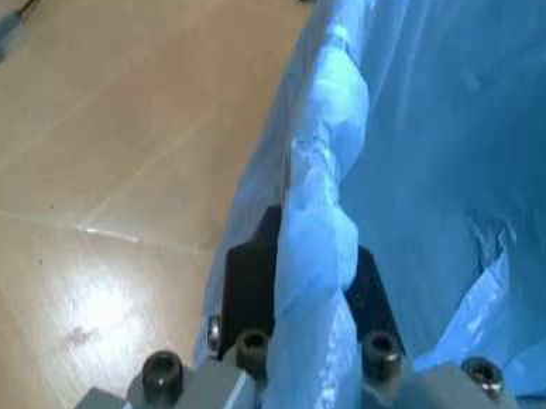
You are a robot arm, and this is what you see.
(1) Tell me the distance between the camera and the spot at pixel <529, 308>.
Solution: It's 23.9 centimetres away.
(2) How do the spot at pixel <298, 232> and the spot at pixel <83, 257> compare, which is closer to the camera?
Solution: It's the spot at pixel <298, 232>.
(3) Relative to the camera, is the spot at pixel <65, 401> farther off than the spot at pixel <421, 34>?
Solution: yes
(4) Is the spot at pixel <408, 198> in front of the spot at pixel <206, 3>, as seen from the camera?
Solution: yes
(5) How far is the spot at pixel <421, 34> away from the spot at pixel <408, 198>?
Solution: 6.8 centimetres or so.
